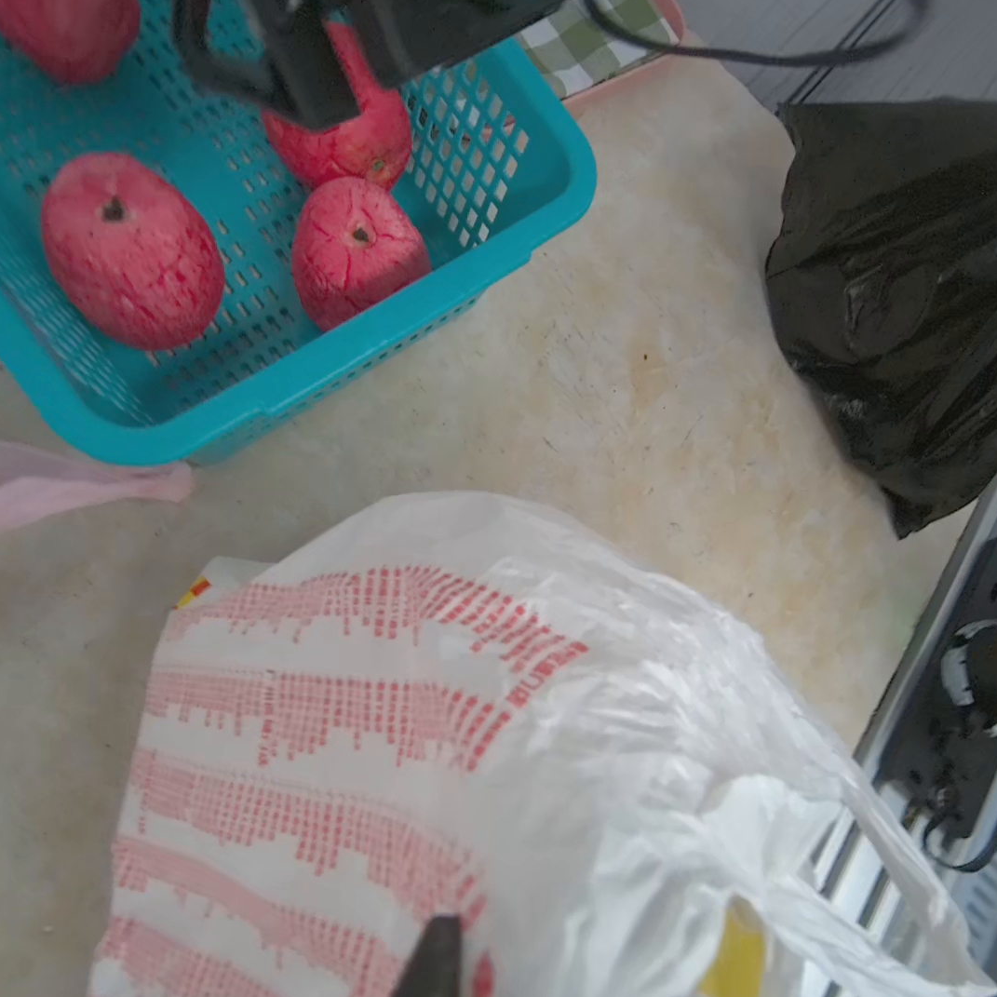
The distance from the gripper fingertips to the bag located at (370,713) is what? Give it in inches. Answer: 2.2 inches
